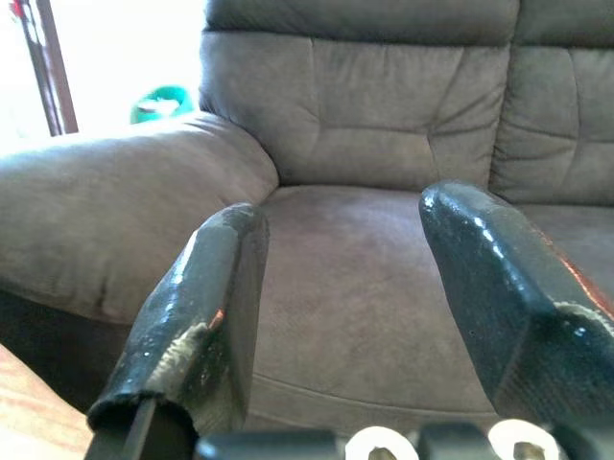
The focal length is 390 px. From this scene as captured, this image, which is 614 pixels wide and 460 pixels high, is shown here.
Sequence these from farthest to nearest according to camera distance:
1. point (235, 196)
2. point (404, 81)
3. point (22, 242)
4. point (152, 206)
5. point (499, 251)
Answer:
point (404, 81) > point (235, 196) > point (152, 206) > point (22, 242) > point (499, 251)

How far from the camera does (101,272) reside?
0.353 m

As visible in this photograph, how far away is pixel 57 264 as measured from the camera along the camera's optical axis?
34.4 centimetres

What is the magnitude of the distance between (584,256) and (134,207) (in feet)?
1.905

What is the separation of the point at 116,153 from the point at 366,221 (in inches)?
13.63

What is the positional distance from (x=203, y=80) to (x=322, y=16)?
0.935 feet

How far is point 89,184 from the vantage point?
1.295 ft

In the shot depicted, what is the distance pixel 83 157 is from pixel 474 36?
2.458 feet

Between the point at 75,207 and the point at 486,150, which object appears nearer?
the point at 75,207

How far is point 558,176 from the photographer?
2.516 ft

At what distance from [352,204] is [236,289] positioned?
599mm

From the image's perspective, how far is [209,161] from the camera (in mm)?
589

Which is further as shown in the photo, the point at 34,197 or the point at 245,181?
the point at 245,181

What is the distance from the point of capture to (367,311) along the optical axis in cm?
40.8

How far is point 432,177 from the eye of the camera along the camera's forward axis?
2.567 ft

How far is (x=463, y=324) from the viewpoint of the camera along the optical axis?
8.1cm

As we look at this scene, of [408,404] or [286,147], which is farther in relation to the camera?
[286,147]

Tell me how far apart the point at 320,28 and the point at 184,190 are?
0.512 meters

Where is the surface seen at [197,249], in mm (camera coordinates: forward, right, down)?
(68, -19, 5)

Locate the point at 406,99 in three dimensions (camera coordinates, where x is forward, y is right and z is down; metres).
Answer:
(0.781, 0.208, -0.241)

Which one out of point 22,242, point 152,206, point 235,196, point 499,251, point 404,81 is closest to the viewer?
point 499,251

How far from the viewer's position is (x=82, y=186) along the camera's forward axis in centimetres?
39.0

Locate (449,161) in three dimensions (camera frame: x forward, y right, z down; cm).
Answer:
(78.2, 29.6, -11.6)
